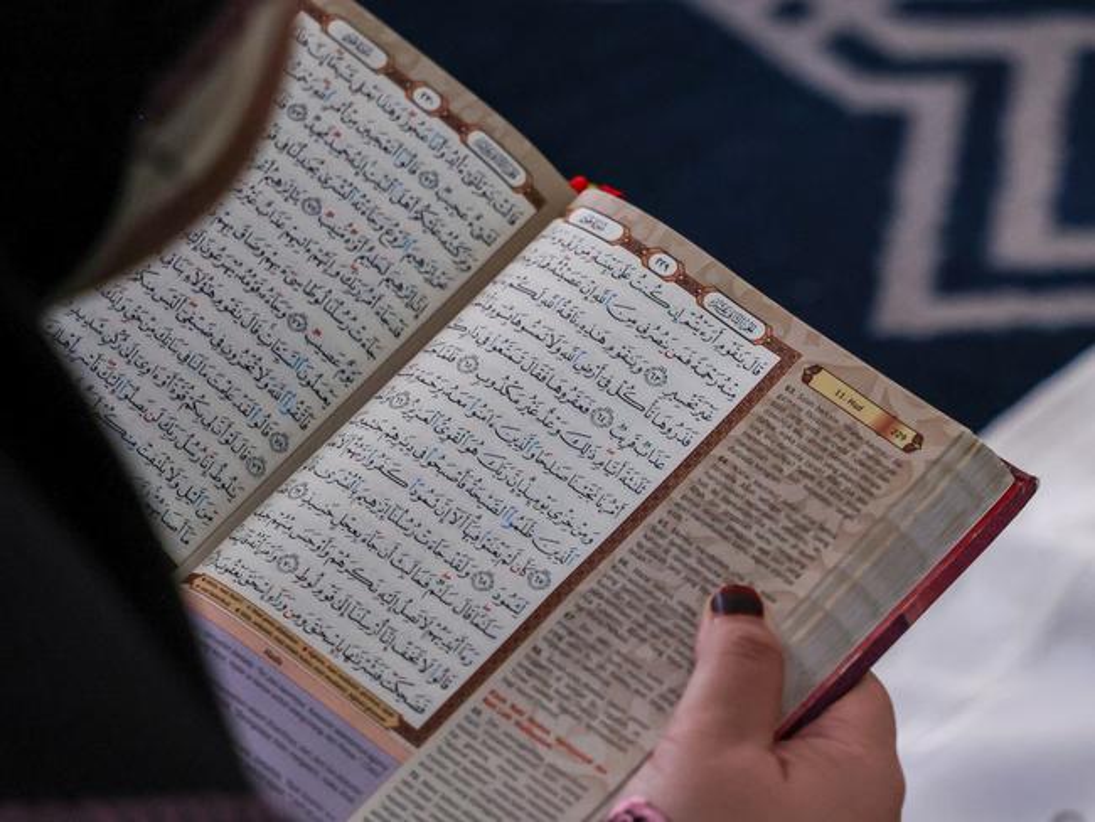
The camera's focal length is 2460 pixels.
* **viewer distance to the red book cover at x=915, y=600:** 67.9 cm
